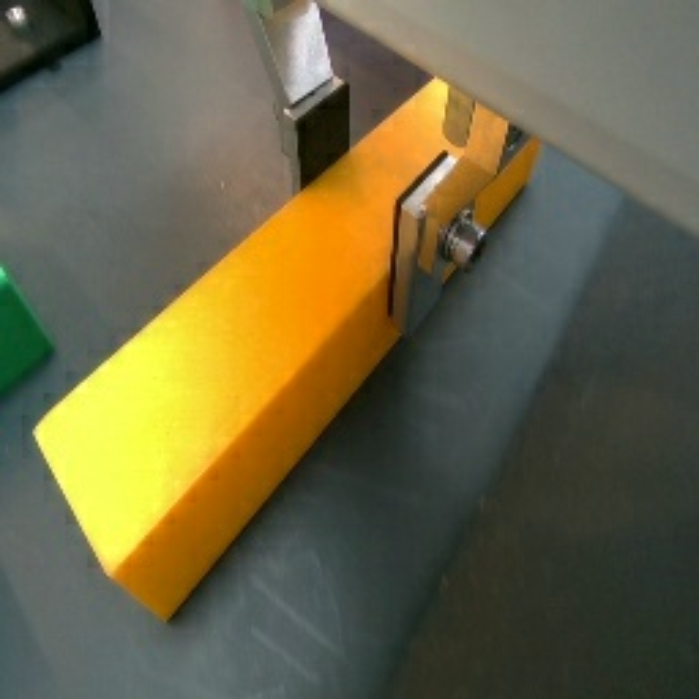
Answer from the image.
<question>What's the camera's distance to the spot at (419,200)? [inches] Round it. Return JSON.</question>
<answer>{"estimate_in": 4}</answer>
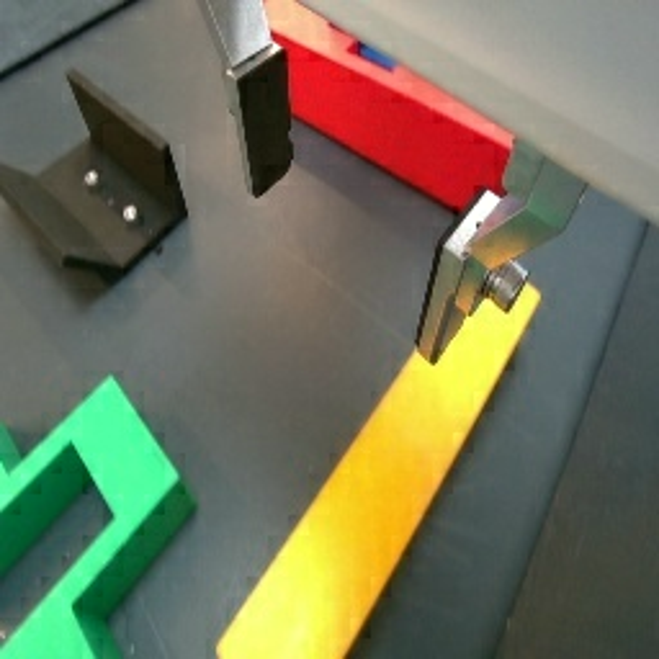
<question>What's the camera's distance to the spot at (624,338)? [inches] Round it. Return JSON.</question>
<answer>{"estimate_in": 9}</answer>
